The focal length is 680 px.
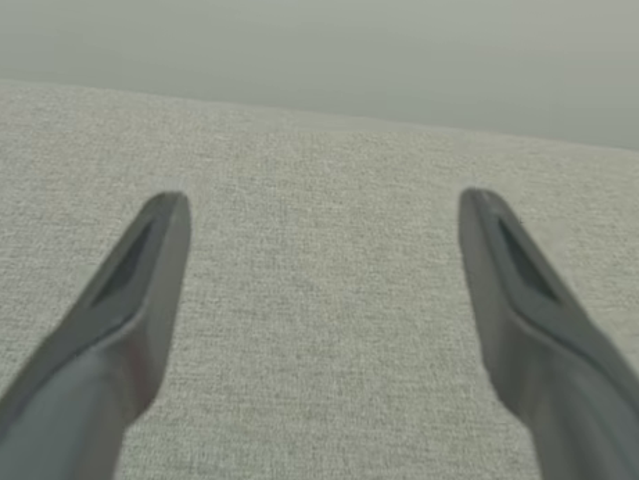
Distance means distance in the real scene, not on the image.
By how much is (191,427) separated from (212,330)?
0.042 m

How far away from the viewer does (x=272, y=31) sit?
1.826ft

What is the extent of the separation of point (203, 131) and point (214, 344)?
0.519 feet

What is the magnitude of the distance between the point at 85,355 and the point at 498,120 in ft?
1.932

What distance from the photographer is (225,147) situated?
0.359 metres

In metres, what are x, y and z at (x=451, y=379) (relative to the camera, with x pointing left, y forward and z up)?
(-0.048, 0.256, -0.050)

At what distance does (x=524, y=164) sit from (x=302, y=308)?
0.623ft

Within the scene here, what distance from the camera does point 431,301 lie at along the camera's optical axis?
0.286 m

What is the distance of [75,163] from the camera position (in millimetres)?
328

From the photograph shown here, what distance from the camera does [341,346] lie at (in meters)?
0.259

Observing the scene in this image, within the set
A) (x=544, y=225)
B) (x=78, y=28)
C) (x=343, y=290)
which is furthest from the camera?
(x=78, y=28)

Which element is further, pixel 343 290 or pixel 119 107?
pixel 119 107

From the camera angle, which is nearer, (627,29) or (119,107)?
(119,107)

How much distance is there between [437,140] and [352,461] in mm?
227

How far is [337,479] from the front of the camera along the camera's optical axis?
0.717ft

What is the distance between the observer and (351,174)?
355mm

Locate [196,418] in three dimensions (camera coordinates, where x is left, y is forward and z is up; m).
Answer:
(0.040, 0.226, -0.057)

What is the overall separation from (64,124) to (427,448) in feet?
0.816

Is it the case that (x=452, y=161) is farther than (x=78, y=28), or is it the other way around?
(x=78, y=28)

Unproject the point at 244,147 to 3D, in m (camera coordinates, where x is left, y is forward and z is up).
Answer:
(0.040, 0.362, 0.050)

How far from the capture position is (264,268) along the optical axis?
0.935 feet

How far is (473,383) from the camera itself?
0.255 metres

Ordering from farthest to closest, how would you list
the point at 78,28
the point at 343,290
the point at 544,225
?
the point at 78,28
the point at 544,225
the point at 343,290
